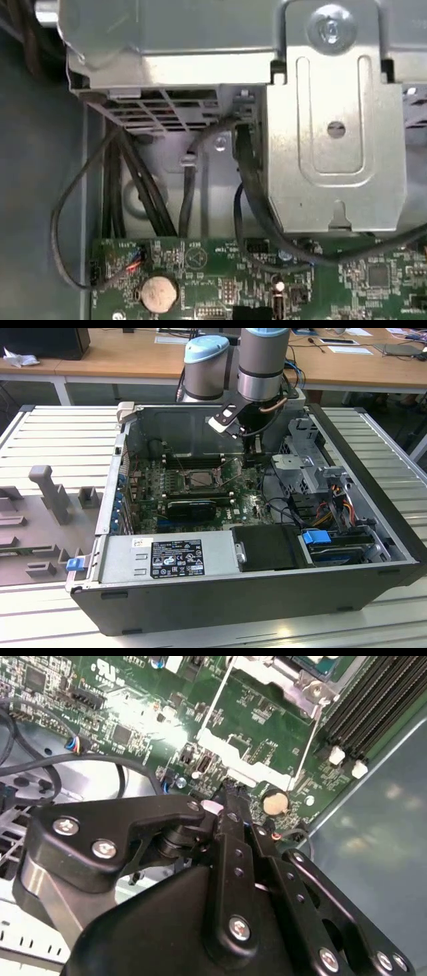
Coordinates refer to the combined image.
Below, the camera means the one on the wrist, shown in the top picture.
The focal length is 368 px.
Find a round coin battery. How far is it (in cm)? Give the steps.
Location: (158, 294)
Edges: (145, 281), (171, 307)
Size in the image = sqrt((171 - 145)^2 + (307 - 281)^2) = 37 px
Actual size ≈ 2.0 cm
Depth = focal length * actual size / size in the image = 368 * 2.0 / 37 = 19.9 cm
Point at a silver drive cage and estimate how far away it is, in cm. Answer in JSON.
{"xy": [329, 136], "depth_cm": 12.9}
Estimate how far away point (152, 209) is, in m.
0.219
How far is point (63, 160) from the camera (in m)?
0.183
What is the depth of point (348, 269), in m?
0.205
